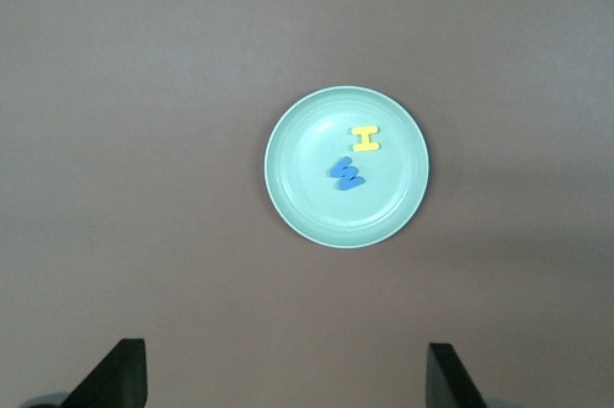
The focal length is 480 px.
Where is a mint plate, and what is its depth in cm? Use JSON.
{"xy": [288, 181], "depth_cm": 60.4}
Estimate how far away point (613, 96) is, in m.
0.566
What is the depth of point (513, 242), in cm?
60.5
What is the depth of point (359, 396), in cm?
65.8
